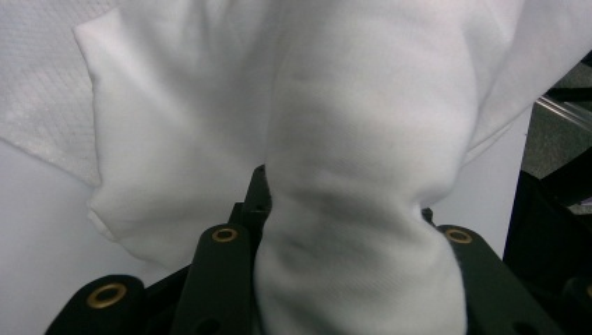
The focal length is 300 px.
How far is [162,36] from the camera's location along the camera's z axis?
13.9 centimetres

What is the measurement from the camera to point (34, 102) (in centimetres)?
21.6

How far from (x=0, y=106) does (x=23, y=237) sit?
0.097m

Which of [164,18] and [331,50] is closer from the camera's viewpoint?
[331,50]

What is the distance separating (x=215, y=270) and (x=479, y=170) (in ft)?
0.848

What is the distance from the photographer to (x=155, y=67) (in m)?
0.144

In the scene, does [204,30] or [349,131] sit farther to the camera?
[204,30]

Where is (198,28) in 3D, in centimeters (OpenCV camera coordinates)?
(-4.4, -6.3, 13.7)

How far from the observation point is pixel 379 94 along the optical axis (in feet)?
0.202

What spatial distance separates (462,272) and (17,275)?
237 millimetres

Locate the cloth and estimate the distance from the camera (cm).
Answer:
[349,140], 6.2 cm

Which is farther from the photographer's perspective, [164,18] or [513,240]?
[513,240]

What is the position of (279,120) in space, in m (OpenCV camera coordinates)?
(-0.004, -0.012, 0.076)

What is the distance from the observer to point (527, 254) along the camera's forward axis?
13.10 inches

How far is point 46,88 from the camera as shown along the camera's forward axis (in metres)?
0.221

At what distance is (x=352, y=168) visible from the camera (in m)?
0.062

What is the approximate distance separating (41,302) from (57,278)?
0.047 ft

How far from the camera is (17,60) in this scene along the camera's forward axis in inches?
8.84
